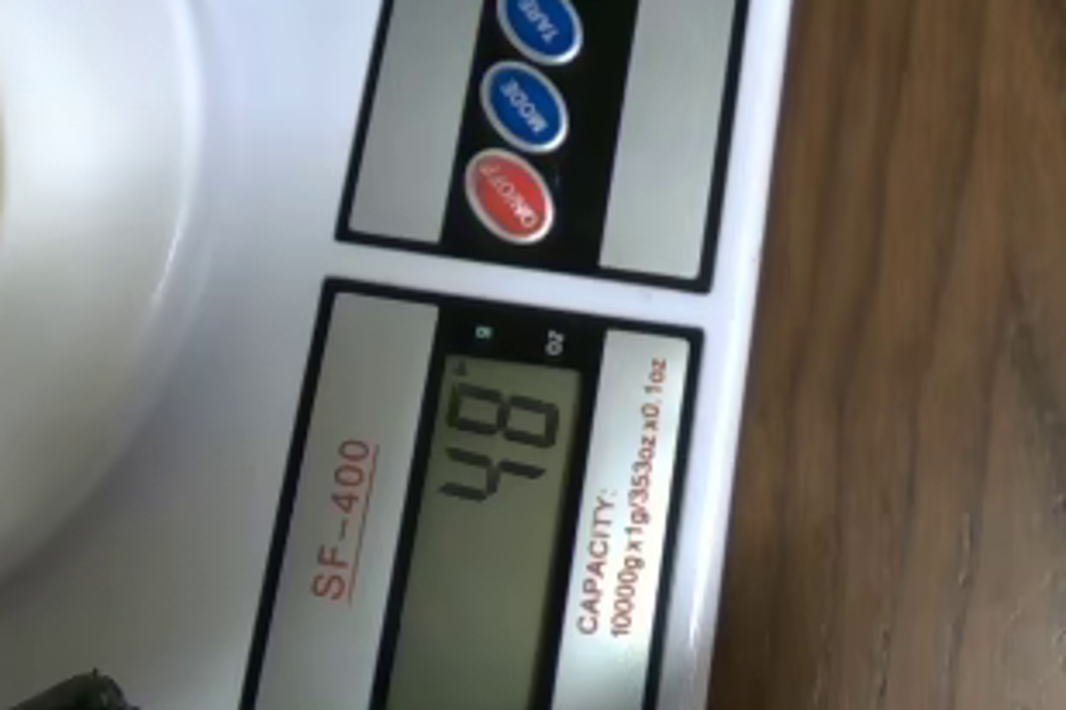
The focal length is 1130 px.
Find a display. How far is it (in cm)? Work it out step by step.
Position in the image: (498, 449)
Edge pixels: (411, 536), (554, 559)
Size in pixels = √((554 - 411)² + (559 - 536)²) = 145 px
Real size ≈ 2.0 cm
Distance = focal length × real size / size in pixels = 1130 × 2.0 / 145 = 15.6 cm
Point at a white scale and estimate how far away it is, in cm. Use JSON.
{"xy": [301, 477], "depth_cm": 15.8}
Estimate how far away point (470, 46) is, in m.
0.172
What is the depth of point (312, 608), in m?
0.154
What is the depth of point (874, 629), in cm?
16.9
